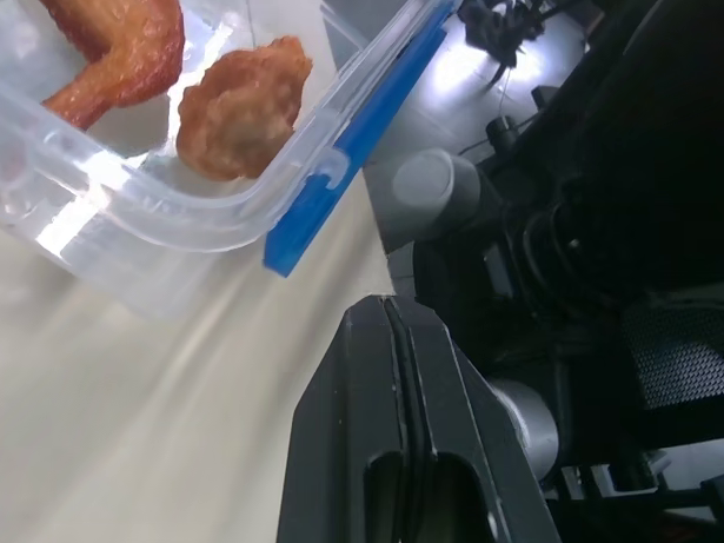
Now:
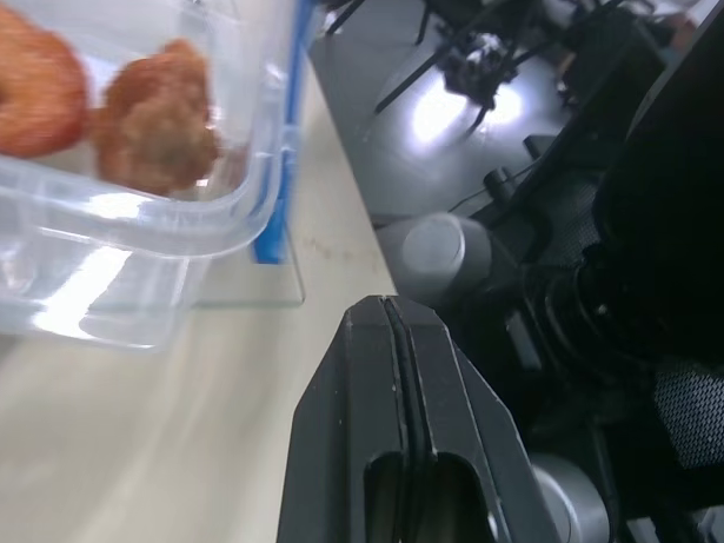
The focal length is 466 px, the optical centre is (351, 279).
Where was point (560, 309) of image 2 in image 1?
[536, 242]
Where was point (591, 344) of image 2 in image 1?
[560, 277]
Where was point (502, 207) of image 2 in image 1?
[502, 156]
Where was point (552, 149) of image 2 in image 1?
[555, 98]
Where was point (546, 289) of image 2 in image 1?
[526, 224]
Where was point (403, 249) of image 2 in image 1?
[394, 180]
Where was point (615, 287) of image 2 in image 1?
[587, 222]
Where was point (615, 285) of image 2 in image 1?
[587, 219]
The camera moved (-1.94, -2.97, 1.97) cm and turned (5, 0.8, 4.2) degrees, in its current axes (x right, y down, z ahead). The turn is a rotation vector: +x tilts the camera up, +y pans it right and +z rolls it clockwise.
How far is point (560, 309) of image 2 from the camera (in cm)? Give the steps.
Same point in image 1: (536, 242)
Lens distortion: small
Without the rotation = (536, 242) rotated by (-5, -0.8, -4.2) degrees = (526, 270)
Disparity in y = 270 - 309 = -39 px
Pixels from centre = 270 - 279 = -9 px
Depth = (focal length * move down - pixels from centre * move ahead) / disparity = (466 * (-2.97) - (-9) * 1.97) / (-39) = (-1384.02 - (-17.73)) / (-39) = -1366.29 / (-39) = 35.0 cm
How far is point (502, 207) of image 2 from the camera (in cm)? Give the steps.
Same point in image 1: (502, 156)
Lens distortion: small
Without the rotation = (502, 156) rotated by (-5, -0.8, -4.2) degrees = (484, 189)
Disparity in x = 484 - 502 = -18 px
Pixels from centre = 484 - 351 = 133 px
Depth = (focal length * move right - pixels from centre * move ahead) / disparity = (466 * (-1.94) - 133 * 1.97) / (-18) = (-904.04 - 262.01) / (-18) = -1166.05 / (-18) = 64.8 cm
